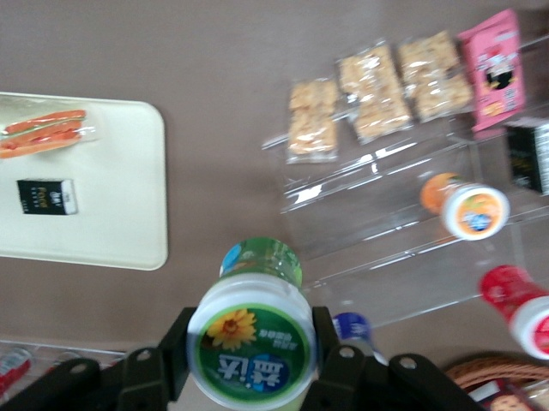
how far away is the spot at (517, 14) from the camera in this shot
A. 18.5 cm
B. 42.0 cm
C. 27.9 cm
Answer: B. 42.0 cm
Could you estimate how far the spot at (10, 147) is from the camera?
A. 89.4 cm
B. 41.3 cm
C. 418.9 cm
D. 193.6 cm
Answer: B. 41.3 cm
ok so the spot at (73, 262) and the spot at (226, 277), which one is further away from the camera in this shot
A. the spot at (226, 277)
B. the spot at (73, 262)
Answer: B. the spot at (73, 262)
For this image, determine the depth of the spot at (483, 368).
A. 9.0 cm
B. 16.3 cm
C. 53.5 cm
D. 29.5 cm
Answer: C. 53.5 cm
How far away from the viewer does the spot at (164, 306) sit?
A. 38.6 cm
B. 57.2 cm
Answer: B. 57.2 cm
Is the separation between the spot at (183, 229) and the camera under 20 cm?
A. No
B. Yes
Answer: A. No
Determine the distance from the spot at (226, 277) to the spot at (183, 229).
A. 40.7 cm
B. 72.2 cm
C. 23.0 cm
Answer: A. 40.7 cm
